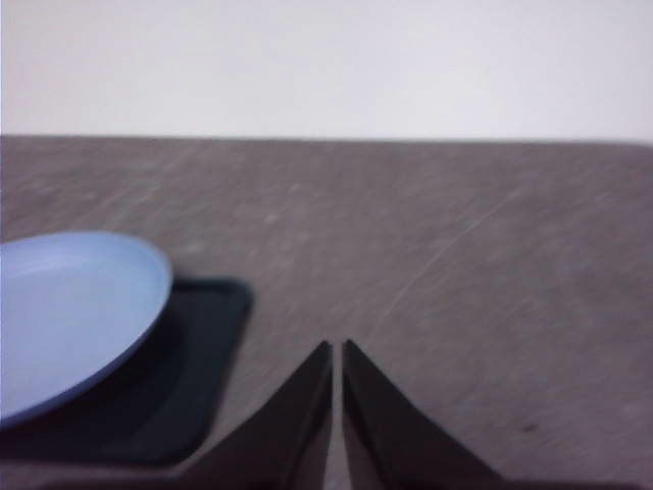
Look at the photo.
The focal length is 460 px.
- How far is the spot at pixel (409, 431) from where the picture was taken?
- 0.078 meters
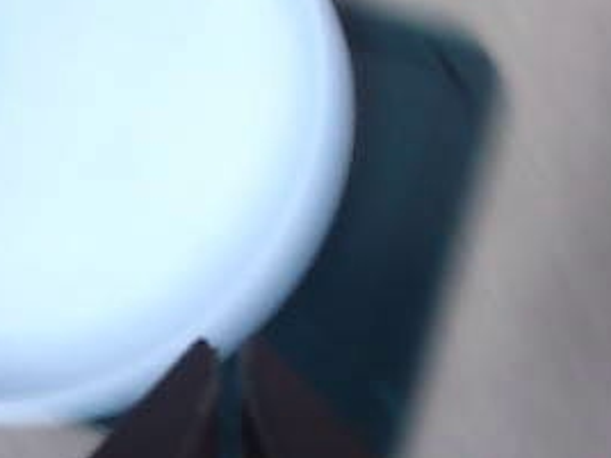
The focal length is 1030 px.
- How far is the spot at pixel (463, 267) from where the picture was taken?
- 0.334 meters
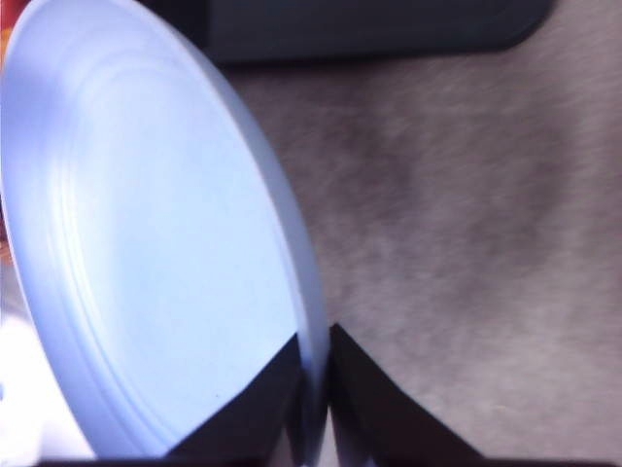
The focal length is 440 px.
- How far is the spot at pixel (360, 350) from where the picture was taken?
- 0.104 meters
